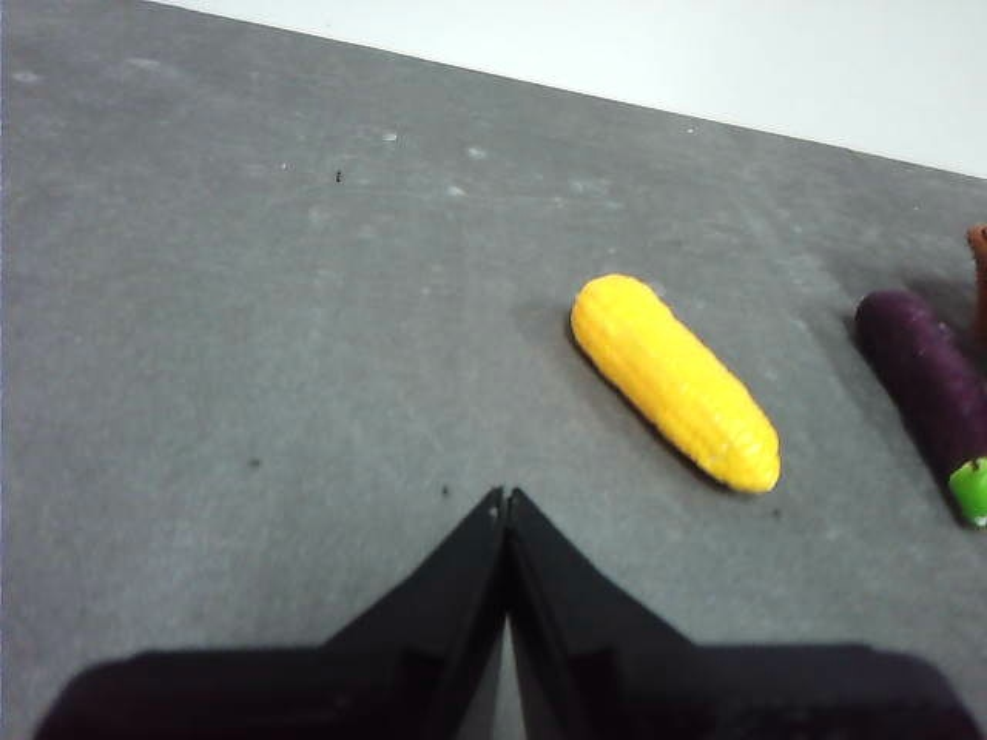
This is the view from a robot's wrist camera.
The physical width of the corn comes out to 2 inches.
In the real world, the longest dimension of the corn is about 5 inches.
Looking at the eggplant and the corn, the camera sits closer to the corn.
